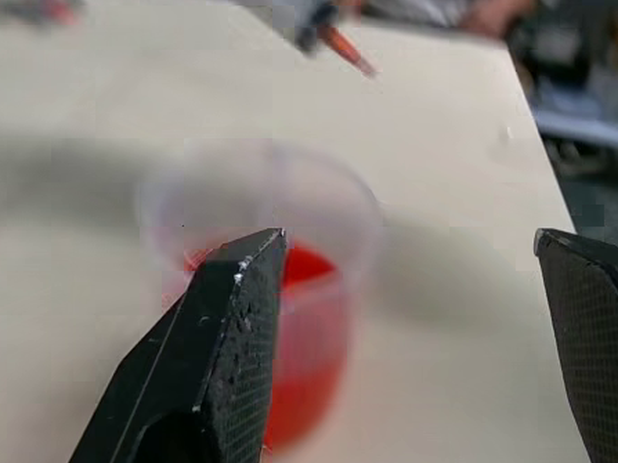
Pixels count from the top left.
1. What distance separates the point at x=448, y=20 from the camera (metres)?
1.067m
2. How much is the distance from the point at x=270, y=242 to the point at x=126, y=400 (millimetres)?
35mm
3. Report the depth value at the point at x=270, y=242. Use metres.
0.090m
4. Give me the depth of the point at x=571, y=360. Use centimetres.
8.5cm
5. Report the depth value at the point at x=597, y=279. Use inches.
2.9in
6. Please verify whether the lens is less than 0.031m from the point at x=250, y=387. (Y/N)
N
